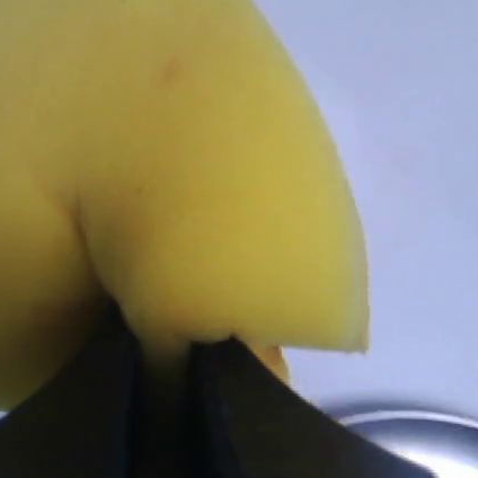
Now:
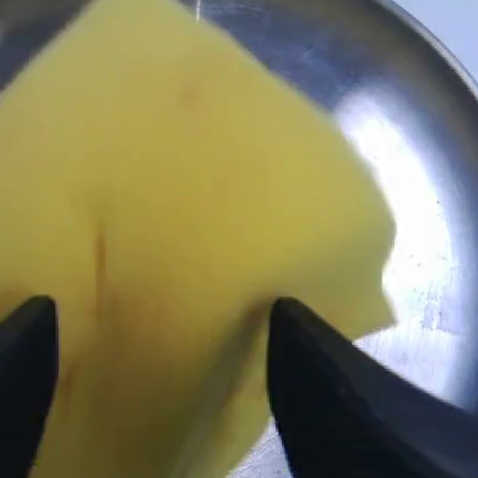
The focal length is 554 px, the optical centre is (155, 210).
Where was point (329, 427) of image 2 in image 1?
on the gripper
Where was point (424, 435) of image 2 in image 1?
on the gripper
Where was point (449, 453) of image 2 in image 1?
on the gripper
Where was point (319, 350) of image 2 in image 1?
on the gripper
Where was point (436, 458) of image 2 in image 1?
on the gripper
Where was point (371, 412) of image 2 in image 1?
on the gripper
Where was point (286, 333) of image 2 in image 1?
on the gripper
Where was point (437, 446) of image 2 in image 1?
on the gripper
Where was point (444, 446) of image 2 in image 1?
on the gripper
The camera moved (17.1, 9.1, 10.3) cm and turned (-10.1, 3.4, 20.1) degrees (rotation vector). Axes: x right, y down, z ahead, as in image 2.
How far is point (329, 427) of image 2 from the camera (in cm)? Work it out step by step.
In image 1: it moves with the camera, so can't triangulate
Estimated depth ≈ 7.8 cm
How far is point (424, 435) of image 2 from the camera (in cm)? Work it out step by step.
In image 1: it moves with the camera, so can't triangulate
Estimated depth ≈ 6.7 cm
